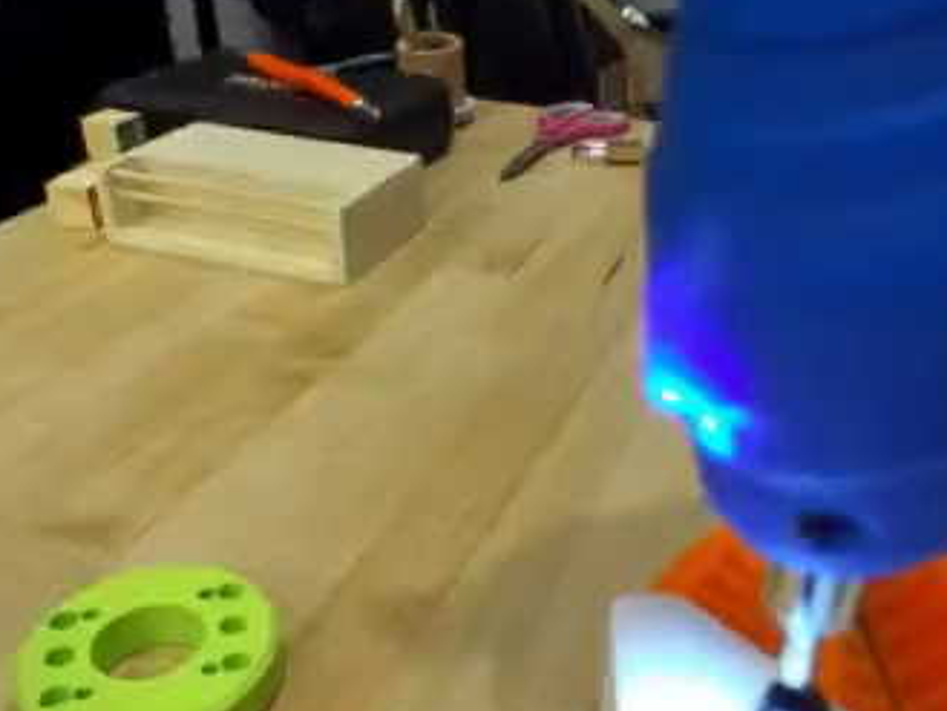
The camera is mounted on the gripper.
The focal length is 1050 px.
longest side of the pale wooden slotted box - 0.21 m.
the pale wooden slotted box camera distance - 0.66 m.
